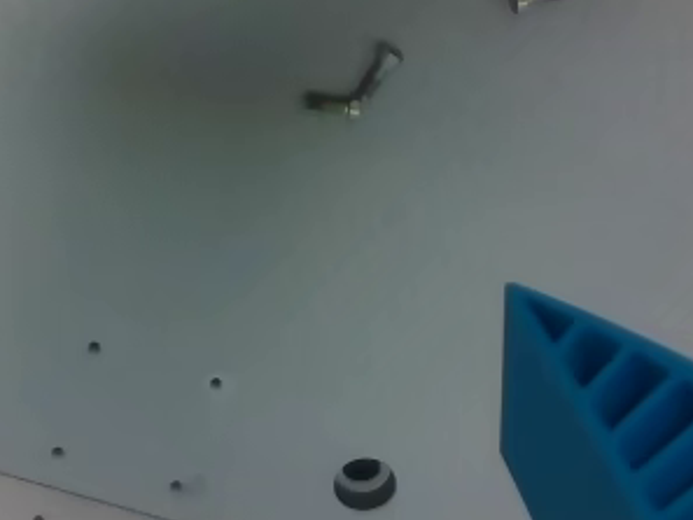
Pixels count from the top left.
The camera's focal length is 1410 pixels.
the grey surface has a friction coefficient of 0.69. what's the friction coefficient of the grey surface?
it's 0.69.
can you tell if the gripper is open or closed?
not really, since only one side of it shows in the photo.
The point at (59, 26) or the point at (358, 444), which one's closer?
the point at (59, 26)
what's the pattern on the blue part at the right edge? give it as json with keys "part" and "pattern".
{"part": "blue part at the right edge", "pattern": "row of ribs with hollow gaps between them"}
Compute the depth of the point at (108, 301) in camera coordinates.
38.7 cm
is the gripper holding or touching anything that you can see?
no, it doesn't look like it's holding or touching anything in view.
What's the z-distance of the small bent screw at (374, 73) from the camera?
36.5 cm
